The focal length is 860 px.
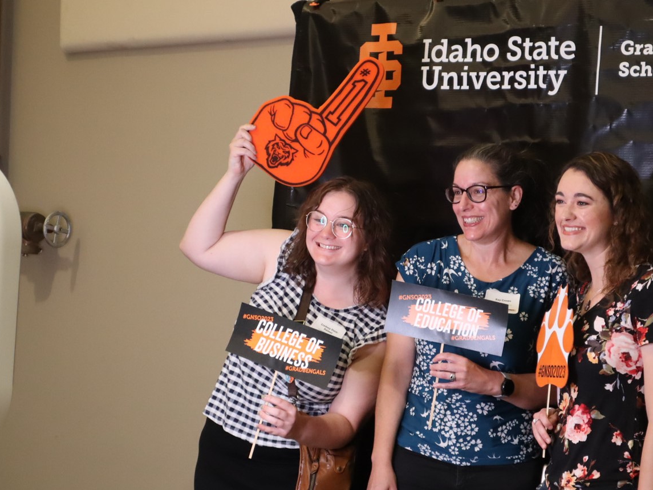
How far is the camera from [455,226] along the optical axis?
2.57 metres

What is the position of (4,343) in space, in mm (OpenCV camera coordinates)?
(-326, 99, 860)

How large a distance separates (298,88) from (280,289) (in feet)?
2.61

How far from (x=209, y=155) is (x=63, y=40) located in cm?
78

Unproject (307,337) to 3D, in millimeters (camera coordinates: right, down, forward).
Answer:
(-47, 222, 2046)

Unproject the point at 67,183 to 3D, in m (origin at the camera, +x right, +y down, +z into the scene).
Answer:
(-1.03, -0.25, 3.39)

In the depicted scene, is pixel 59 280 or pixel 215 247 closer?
pixel 215 247

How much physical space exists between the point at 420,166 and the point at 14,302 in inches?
73.6

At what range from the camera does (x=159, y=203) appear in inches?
127

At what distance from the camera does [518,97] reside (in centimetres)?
251

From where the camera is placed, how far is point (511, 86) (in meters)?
2.52

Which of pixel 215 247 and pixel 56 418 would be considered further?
pixel 56 418

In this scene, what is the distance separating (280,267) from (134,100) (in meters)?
1.30

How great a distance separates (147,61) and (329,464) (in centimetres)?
181

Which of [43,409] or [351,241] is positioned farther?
[43,409]

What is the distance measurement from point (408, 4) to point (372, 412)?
1.26 metres

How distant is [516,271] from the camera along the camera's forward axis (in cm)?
215

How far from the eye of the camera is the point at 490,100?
8.34ft

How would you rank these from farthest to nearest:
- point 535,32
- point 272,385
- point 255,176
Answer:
point 255,176, point 535,32, point 272,385

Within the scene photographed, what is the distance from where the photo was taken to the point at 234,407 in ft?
7.25

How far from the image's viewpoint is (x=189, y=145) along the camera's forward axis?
3187 mm

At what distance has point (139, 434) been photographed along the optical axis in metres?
3.20

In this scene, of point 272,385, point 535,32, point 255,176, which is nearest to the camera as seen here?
point 272,385
